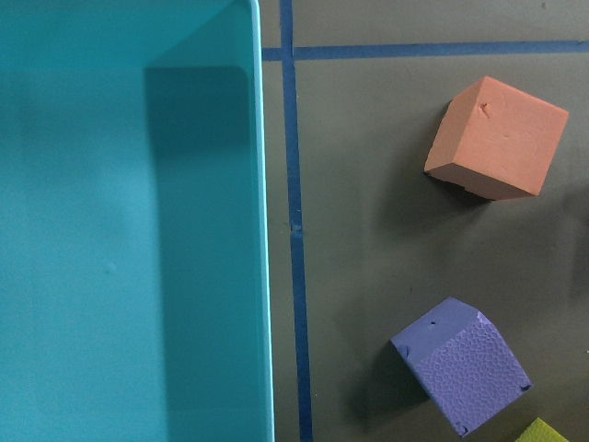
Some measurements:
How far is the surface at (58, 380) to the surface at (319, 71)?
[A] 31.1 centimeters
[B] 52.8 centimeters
[A]
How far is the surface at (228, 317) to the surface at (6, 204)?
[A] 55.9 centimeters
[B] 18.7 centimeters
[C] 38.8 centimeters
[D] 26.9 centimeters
[B]
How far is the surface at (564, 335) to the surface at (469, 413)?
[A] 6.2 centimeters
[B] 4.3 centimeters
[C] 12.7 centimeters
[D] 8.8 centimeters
[C]
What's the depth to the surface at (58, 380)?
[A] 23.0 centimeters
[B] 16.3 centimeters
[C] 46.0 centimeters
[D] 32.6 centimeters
[D]
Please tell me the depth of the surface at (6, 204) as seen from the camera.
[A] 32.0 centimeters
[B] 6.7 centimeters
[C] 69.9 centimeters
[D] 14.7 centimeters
[A]
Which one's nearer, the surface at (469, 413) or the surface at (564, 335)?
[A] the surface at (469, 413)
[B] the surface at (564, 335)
[A]
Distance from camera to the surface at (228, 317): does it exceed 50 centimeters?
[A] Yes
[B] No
[B]
